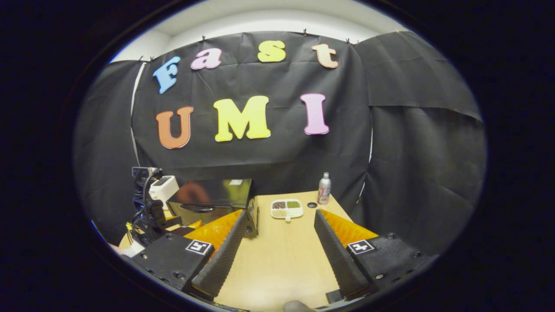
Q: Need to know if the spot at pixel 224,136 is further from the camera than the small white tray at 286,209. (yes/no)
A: Yes
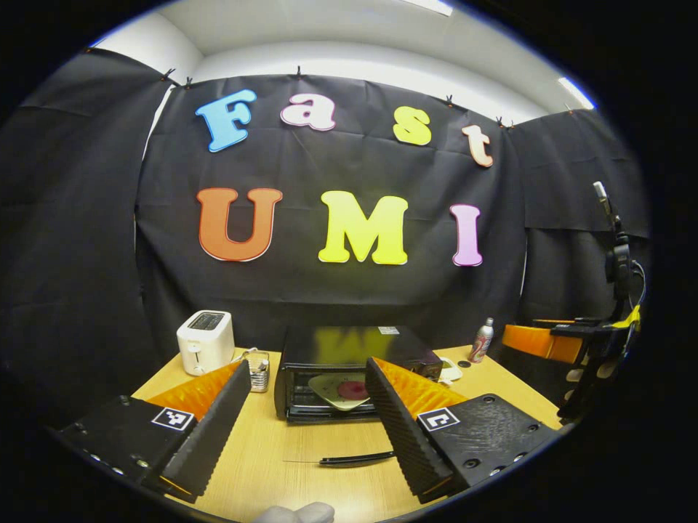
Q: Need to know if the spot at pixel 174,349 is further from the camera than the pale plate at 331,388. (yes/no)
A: Yes
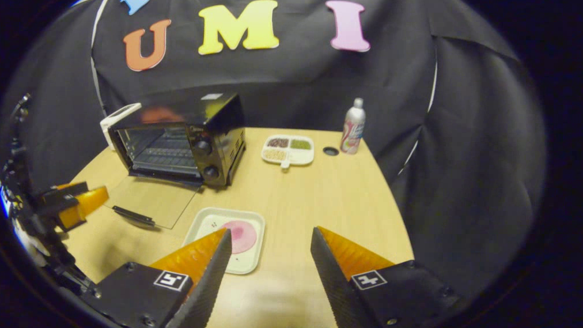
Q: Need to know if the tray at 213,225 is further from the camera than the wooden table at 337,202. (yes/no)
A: No
